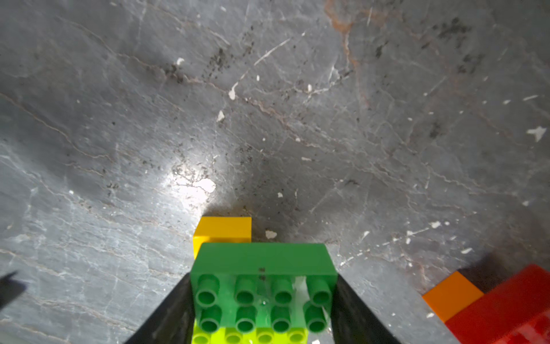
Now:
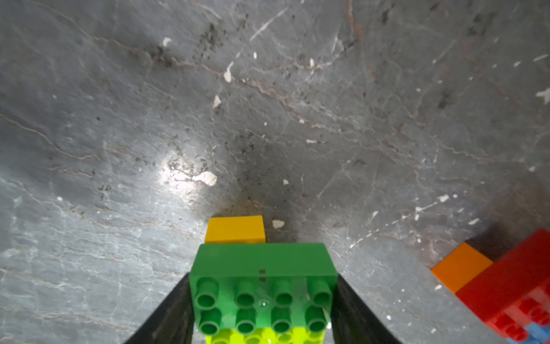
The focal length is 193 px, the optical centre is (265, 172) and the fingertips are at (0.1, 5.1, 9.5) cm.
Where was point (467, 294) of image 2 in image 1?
[457, 324]
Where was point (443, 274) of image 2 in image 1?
[434, 302]
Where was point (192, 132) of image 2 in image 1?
[196, 141]
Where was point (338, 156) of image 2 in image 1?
[331, 175]
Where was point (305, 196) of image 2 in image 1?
[298, 210]
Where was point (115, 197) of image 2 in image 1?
[120, 195]
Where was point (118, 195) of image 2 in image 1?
[123, 194]
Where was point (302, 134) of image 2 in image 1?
[297, 152]
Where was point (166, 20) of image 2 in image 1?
[181, 43]
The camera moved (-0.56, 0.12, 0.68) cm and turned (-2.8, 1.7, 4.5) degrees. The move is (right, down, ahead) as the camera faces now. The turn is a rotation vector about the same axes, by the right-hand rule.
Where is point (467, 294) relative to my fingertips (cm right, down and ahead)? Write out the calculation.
Same point in image 1: (457, 324)
Lens distortion: small
Without the rotation = (457, 324) rotated by (2.8, -1.7, -4.5) degrees = (450, 291)
Shift in x = 450 − 467 = -17 px
Pixels from centre = 450 − 265 = 185 px
Depth = (focal length × move right − pixels from centre × move ahead) / shift = (193 × (-0.56) − 185 × 0.68) / (-17) = (-108.08 − 125.8) / (-17) = -233.88 / (-17) = 13.8 cm
Right of the camera ≈ 14.5 cm
Down from the camera ≈ 8.1 cm
Offset = (right, down, depth) − fingertips = (14.5, 8.1, 13.8) − (0.1, 5.1, 9.5) = (14.4, 3.0, 4.3) cm
Between the fingers? no
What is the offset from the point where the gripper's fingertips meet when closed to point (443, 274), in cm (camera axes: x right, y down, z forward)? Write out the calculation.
Same point in image 1: (434, 302)
Lens distortion: small
Without the rotation = (434, 302) rotated by (2.8, -1.7, -4.5) degrees = (428, 273)
Shift in x = 428 − 443 = -15 px
Pixels from centre = 428 − 265 = 163 px
Depth = (focal length × move right − pixels from centre × move ahead) / shift = (193 × (-0.56) − 163 × 0.68) / (-15) = (-108.08 − 110.84) / (-15) = -218.92 / (-15) = 14.6 cm
Right of the camera ≈ 13.5 cm
Down from the camera ≈ 7.2 cm
Offset = (right, down, depth) − fingertips = (13.5, 7.2, 14.6) − (0.1, 5.1, 9.5) = (13.4, 2.1, 5.1) cm
Between the fingers? no
